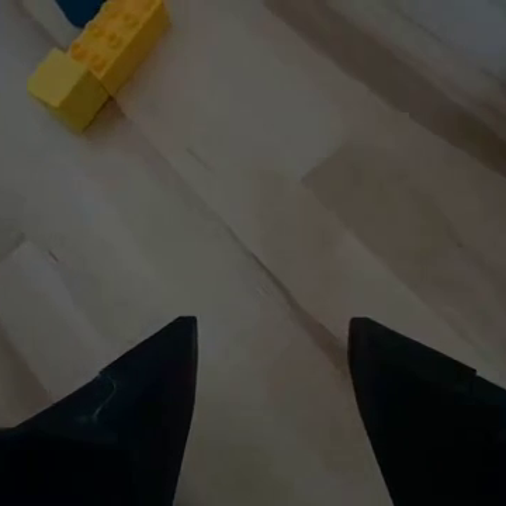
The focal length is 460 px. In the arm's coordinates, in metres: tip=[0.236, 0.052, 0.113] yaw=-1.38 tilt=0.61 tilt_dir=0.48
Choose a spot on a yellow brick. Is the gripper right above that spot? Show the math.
Yellow brick: pixel (65, 85)
Where the gripper would land: (301, 346)
Gap right in the image ~ -0.126 m
Gap up in the image ~ 0.144 m
Image right, in the arm's axes = (cos(yaw), sin(yaw)) = (cos(-1.38), sin(-1.38)) = (0.190, -0.982)
Image up, in the arm's axes = (-sin(yaw), cos(yaw)) = (0.982, 0.190)
Move = gap right * image right + gap up * image up = -0.126 * (0.190, -0.982) + 0.144 * (0.982, 0.190) = (0.117, 0.151) m
Goal = tip + move = (0.236, 0.052) + (0.117, 0.151) = (0.353, 0.203) m
Length of the move = sqrt(0.117**2 + 0.151**2) = 0.191 m
Lined up (within 0.02 m)? 0.191 >= 0.02, so no
